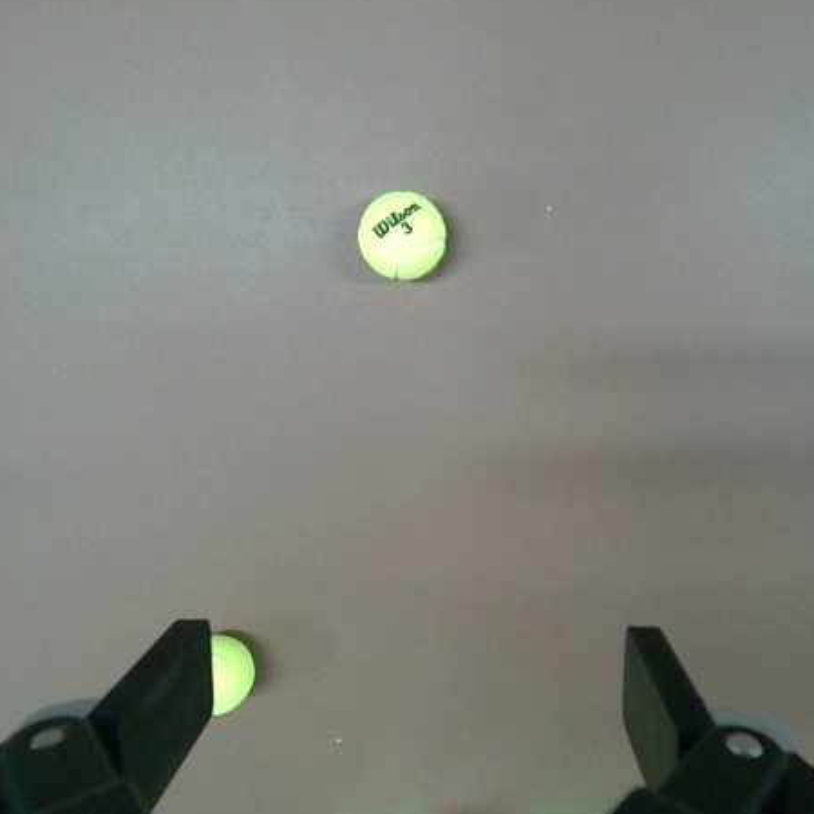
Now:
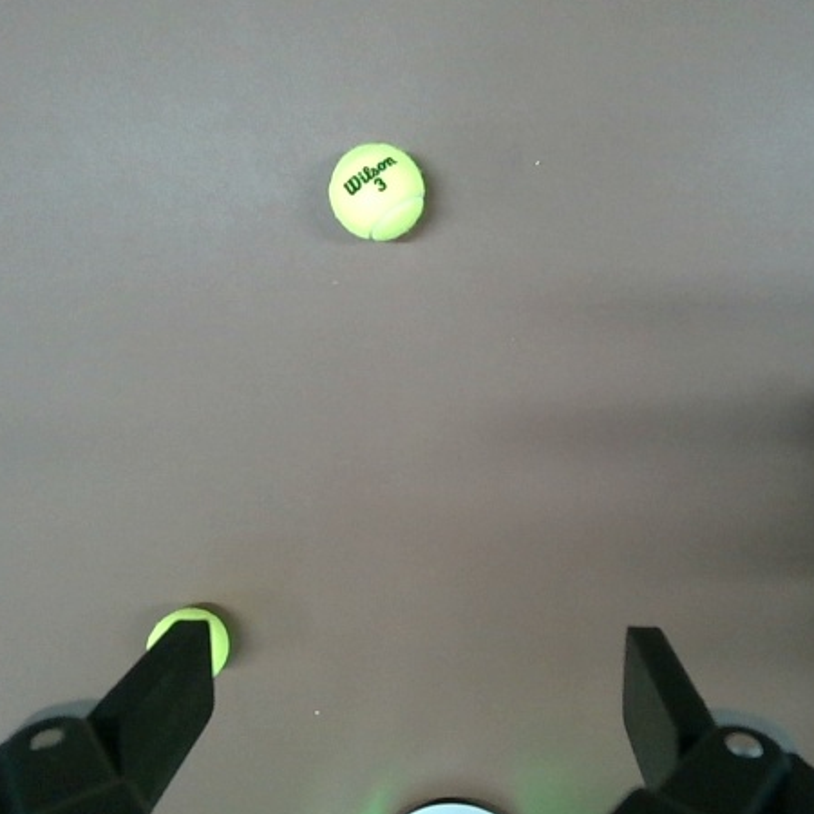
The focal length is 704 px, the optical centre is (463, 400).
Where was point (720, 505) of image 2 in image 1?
[729, 530]
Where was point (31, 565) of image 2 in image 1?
[62, 594]
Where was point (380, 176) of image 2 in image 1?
[407, 220]
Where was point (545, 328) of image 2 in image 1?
[559, 361]
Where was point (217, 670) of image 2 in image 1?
[242, 697]
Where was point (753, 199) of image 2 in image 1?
[751, 240]
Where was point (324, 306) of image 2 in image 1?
[350, 342]
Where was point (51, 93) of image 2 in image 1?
[101, 147]
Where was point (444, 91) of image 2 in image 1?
[463, 144]
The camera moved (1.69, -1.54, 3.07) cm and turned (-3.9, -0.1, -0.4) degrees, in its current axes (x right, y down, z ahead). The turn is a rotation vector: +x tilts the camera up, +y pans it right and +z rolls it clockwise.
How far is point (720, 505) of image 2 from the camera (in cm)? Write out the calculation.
Same point in image 1: (729, 530)
Lens distortion: small
With the camera's turn undone = (729, 530) rotated by (3.9, 0.1, 0.4) degrees = (727, 483)
Disparity in y = 483 - 505 = -22 px
Pixels from centre = 483 - 400 = 83 px
Depth = (focal length * move down - pixels from centre * move ahead) / disparity = (704 * (-1.54) - 83 * 3.07) / (-22) = (-1084.16 - 254.81) / (-22) = -1338.97 / (-22) = 60.9 cm
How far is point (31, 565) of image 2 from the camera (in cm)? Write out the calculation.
Same point in image 1: (62, 594)
Lens distortion: small
With the camera's turn undone = (62, 594) rotated by (3.9, 0.1, 0.4) degrees = (69, 540)
Disparity in x = 69 - 31 = 38 px
Pixels from centre = 69 - 463 = -394 px
Depth = (focal length * move right - pixels from centre * move ahead) / disparity = (704 * 1.69 - (-394) * 3.07) / 38 = (1189.76 - (-1209.58)) / 38 = 2399.34 / 38 = 63.1 cm
